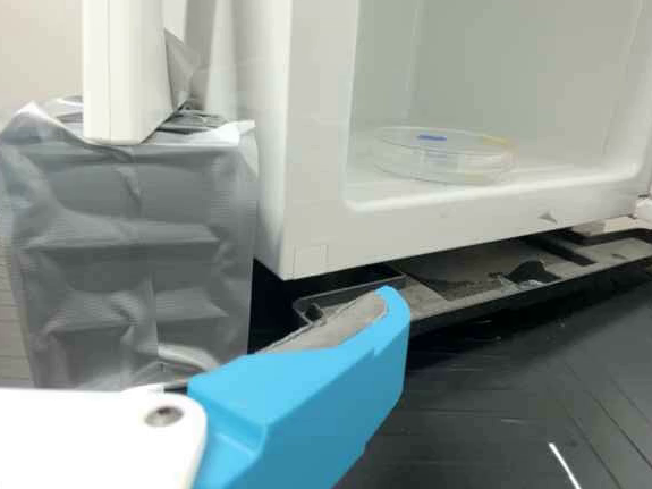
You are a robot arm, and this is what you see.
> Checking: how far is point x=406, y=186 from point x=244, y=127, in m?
That's roughly 0.121 m.
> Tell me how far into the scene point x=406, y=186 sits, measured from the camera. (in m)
Roughly 0.300 m from the viewpoint.
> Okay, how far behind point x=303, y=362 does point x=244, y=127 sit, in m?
Roughly 0.130 m farther from the camera.
